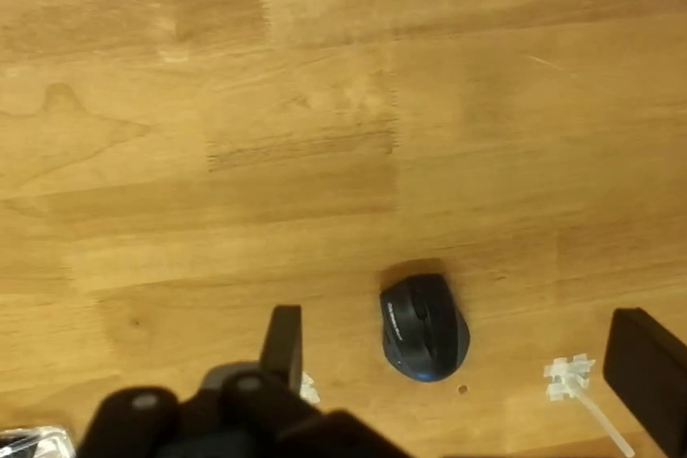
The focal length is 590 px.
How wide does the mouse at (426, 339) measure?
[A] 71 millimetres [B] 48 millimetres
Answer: A
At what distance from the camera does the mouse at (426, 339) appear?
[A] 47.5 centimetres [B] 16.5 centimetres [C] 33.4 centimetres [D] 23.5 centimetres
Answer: A
